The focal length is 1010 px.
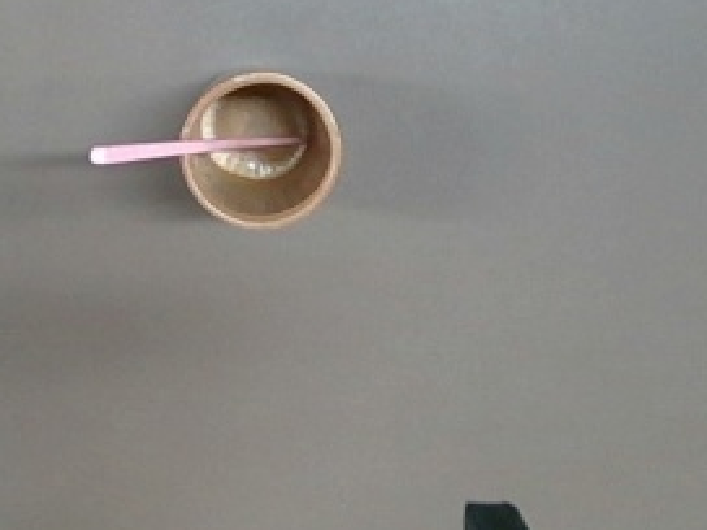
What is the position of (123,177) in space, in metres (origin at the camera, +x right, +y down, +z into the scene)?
(-0.145, -0.055, 0.620)

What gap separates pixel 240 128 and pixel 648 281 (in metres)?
0.279

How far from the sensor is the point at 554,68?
63.0 cm

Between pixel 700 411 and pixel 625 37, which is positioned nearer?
pixel 625 37

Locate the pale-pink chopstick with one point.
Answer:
(133, 154)

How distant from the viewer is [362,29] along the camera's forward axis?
612 mm

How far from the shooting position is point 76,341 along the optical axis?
25.32 inches

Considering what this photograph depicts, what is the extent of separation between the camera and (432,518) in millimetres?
696

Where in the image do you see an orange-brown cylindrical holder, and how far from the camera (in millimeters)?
(263,211), 581 millimeters

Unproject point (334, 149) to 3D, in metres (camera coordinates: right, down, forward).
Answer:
(-0.011, -0.062, 0.539)

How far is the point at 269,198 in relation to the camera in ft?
1.945

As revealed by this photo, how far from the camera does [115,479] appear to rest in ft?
2.195

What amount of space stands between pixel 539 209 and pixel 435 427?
15.7cm

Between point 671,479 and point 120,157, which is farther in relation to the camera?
point 671,479

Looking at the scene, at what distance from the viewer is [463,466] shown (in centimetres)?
69.0

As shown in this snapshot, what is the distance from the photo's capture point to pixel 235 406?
2.180 feet

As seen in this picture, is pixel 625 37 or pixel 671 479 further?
pixel 671 479

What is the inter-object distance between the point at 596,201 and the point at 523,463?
0.588 ft

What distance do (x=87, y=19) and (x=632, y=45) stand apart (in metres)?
0.337
